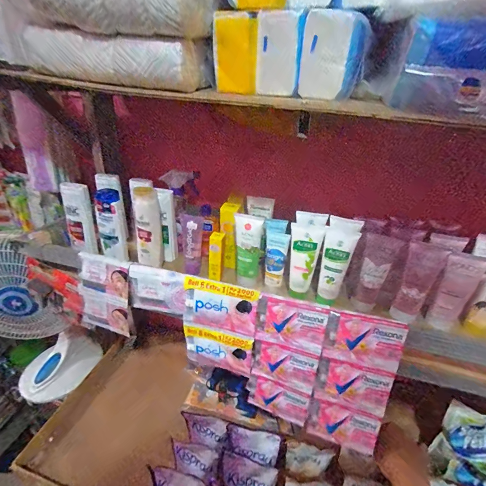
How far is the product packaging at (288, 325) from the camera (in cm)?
45.4
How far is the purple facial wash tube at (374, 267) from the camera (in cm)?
51.5
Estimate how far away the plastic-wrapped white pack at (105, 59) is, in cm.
44.3
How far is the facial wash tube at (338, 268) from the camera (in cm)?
51.9
